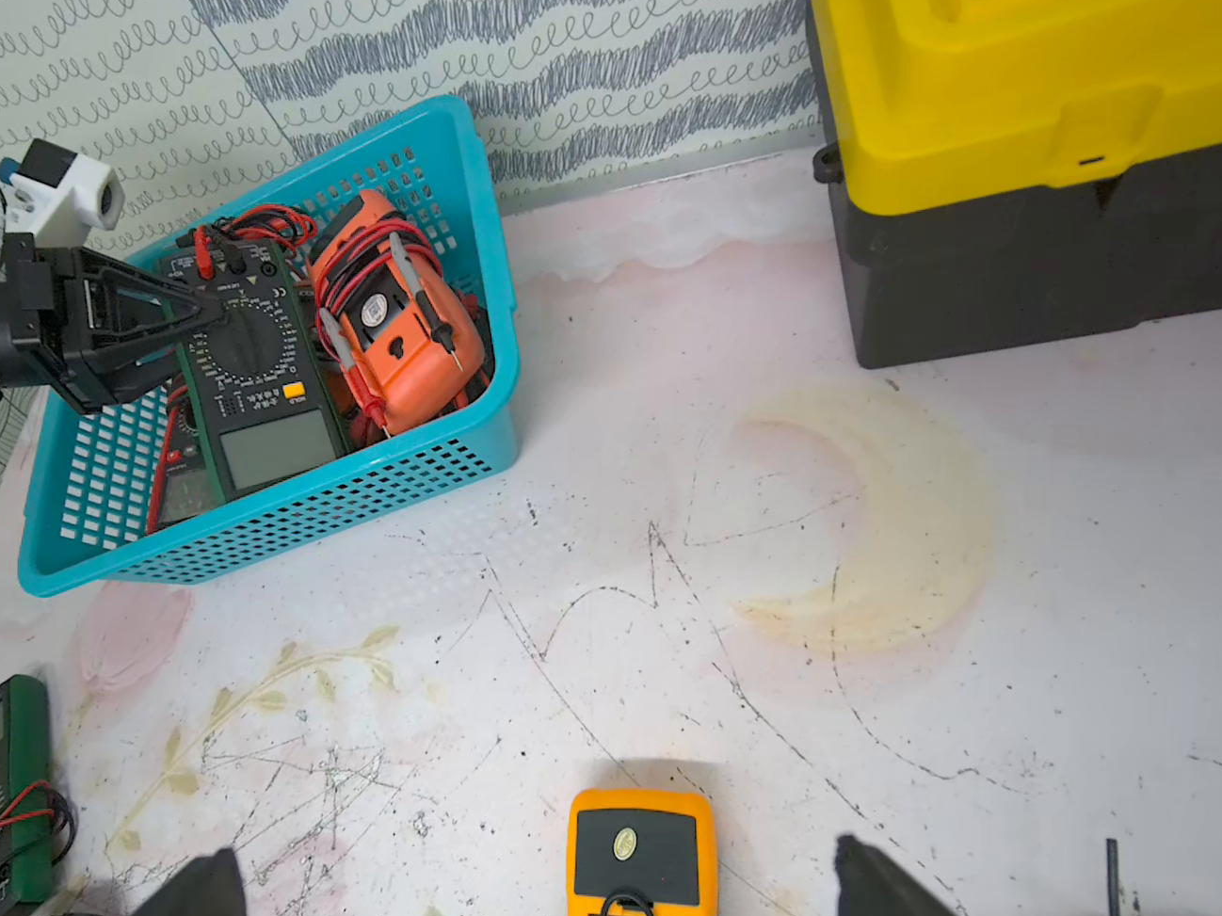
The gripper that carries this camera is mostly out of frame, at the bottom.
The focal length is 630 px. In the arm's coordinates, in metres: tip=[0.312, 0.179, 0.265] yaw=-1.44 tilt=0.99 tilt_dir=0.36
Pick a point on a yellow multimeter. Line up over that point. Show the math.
Yellow multimeter: pixel (643, 833)
Where the gripper would land: (691, 885)
Offset right in the image ≈ -0.020 m
Offset up in the image ≈ 0.020 m
Image right, in the arm's axes = (cos(yaw), sin(yaw)) = (cos(-1.44), sin(-1.44)) = (0.130, -0.991)
Image up, in the arm's axes = (-sin(yaw), cos(yaw)) = (0.991, 0.130)
Move = offset right * image right + offset up * image up = -0.020 * (0.130, -0.991) + 0.020 * (0.991, 0.130) = (0.017, 0.022) m
Target = tip + move = (0.312, 0.179) + (0.017, 0.022) = (0.329, 0.201) m
Length of the move = sqrt(0.017^2 + 0.022^2) = 0.028 m
Lined up before moving (within 0.02 m)? 0.028 >= 0.02, so no
